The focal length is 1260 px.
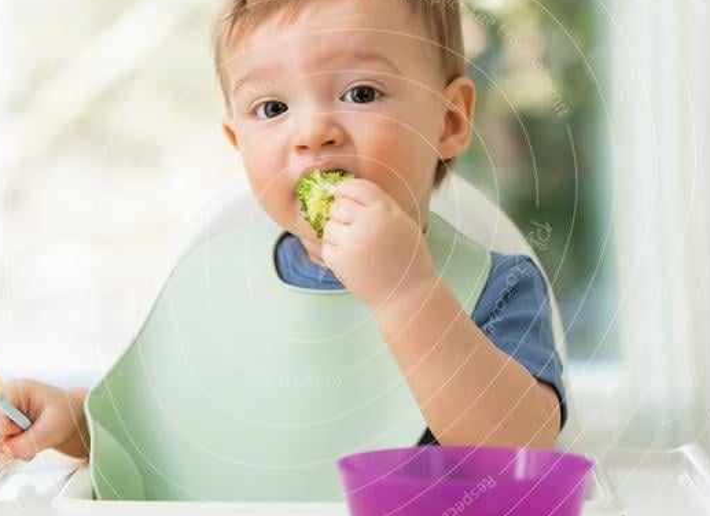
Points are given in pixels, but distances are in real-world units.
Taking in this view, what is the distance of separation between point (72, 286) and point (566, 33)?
528 mm

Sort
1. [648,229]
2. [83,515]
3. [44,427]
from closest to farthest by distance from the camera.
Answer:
[83,515] < [44,427] < [648,229]

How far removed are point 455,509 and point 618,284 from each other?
2.05ft

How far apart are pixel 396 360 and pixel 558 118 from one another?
0.34 metres

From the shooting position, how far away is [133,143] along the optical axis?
1.19m

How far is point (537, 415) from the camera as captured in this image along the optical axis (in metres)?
0.86

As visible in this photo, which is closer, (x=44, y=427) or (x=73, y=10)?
(x=44, y=427)

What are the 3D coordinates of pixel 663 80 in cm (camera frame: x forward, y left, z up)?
(121, -29, 17)

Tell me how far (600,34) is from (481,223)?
0.73ft

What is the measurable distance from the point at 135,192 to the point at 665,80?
1.69 ft

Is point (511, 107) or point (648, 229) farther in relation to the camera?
point (648, 229)

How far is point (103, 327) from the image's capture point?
4.17ft

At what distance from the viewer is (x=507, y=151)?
1.07 meters

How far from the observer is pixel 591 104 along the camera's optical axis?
45.2 inches

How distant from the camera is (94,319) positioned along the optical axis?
4.13 ft

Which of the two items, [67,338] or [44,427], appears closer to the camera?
[44,427]

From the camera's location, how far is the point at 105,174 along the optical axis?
121 cm

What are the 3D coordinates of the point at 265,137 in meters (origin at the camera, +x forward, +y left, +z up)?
(0.92, 0.07, 0.09)

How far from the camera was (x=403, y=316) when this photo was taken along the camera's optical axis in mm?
827

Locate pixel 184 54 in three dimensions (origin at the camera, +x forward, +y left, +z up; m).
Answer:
(1.10, 0.15, 0.18)

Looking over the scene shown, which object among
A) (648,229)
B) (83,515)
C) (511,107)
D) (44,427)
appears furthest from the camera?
(648,229)

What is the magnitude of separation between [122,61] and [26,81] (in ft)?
0.32

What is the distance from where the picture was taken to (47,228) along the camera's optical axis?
1182 mm
